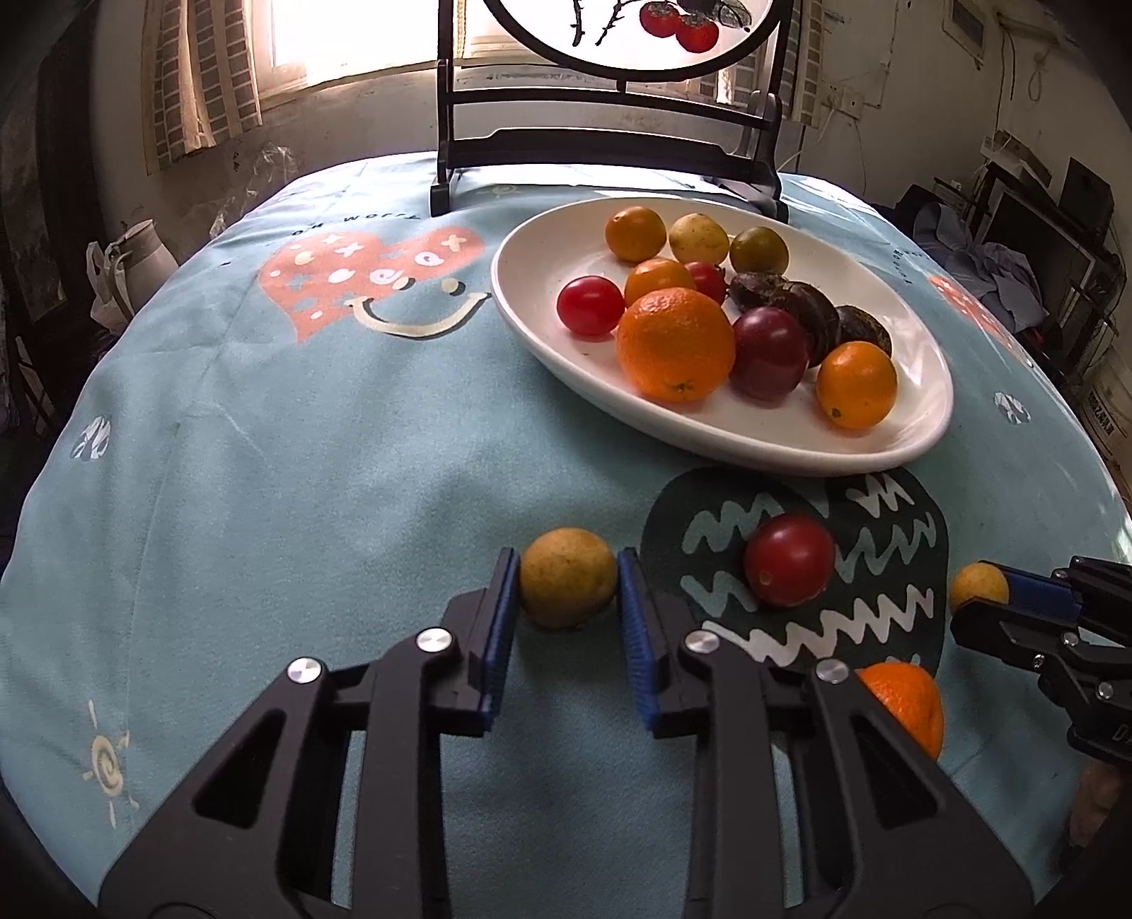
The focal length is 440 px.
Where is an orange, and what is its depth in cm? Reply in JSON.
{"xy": [673, 336], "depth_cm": 14.5}
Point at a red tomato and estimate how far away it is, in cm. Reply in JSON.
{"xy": [787, 560], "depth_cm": 11.3}
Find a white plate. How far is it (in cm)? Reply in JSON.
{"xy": [559, 244], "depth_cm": 24.3}
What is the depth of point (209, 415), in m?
0.150
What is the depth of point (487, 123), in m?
0.789
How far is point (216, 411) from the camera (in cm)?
15.2
